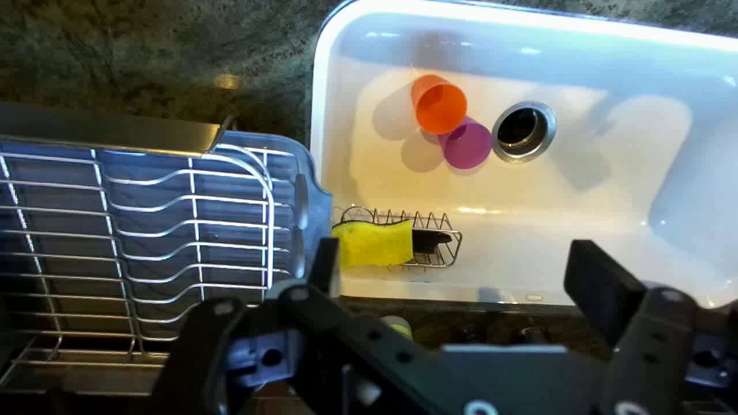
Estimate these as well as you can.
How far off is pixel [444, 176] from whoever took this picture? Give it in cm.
74 cm.

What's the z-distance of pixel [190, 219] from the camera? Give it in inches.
19 in.

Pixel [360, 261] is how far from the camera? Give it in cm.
64 cm.

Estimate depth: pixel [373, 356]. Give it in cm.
8 cm.

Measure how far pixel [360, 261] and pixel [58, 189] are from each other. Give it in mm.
382 mm.

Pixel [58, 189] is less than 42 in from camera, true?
Yes.

